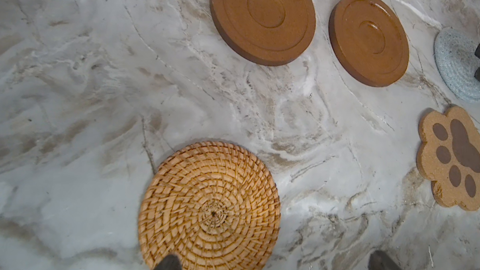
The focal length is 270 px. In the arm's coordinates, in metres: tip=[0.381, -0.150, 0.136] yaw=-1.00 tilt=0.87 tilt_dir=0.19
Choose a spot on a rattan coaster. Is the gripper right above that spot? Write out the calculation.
Rattan coaster: at (210, 217)
Going straight down, the gripper lands at: (210, 237)
Error right in the image ≈ 0.000 m
Error up in the image ≈ 0.012 m
Image right, in the arm's axes = (cos(yaw), sin(yaw)) = (cos(-1.00), sin(-1.00)) = (0.540, -0.841)
Image up, in the arm's axes = (-sin(yaw), cos(yaw)) = (0.841, 0.540)
Move = error right × image right + error up × image up = 0.000 × (0.540, -0.841) + 0.012 × (0.841, 0.540) = (0.010, 0.006) m
New position = tip + move = (0.381, -0.150) + (0.010, 0.006) = (0.391, -0.144) m
Length of the move = √(0.010² + 0.006²) = 0.012 m
Lined up (within 0.02 m)? 0.012 < 0.02, so yes
